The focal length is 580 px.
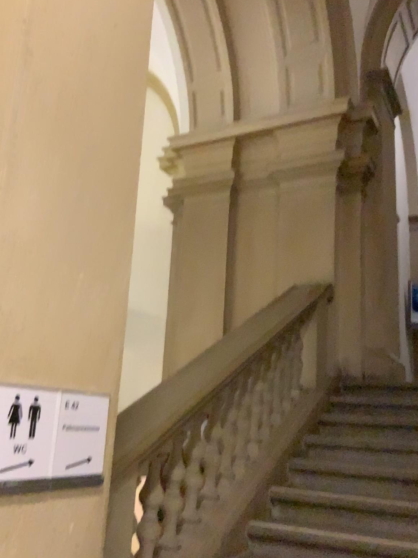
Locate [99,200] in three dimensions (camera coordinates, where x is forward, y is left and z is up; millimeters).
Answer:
(1663, 315, 227)

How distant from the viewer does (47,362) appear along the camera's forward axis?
1.43 metres

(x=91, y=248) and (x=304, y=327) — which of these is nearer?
(x=91, y=248)

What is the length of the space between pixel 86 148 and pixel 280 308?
9.32 ft

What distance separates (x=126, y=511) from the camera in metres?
2.30

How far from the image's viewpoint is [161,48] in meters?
2.10

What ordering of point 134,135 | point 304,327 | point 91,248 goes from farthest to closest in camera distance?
point 304,327, point 134,135, point 91,248

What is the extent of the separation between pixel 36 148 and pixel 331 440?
10.3 feet

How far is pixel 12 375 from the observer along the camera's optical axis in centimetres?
133

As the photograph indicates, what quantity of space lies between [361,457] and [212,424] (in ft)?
3.50

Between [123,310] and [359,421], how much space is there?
2.93m

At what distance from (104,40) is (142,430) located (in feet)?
5.23

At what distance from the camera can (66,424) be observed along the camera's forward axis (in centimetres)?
147

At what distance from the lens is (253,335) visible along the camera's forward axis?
3821 millimetres

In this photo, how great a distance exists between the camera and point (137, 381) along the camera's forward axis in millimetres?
2947

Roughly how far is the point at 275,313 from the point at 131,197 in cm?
255

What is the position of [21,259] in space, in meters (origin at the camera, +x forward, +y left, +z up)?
(1.38, 0.45, 0.05)

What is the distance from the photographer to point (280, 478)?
356 cm

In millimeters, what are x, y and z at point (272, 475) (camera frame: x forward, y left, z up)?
(3535, -387, -1200)

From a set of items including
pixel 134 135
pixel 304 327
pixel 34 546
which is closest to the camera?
pixel 34 546

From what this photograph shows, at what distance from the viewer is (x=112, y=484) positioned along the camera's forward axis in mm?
2283
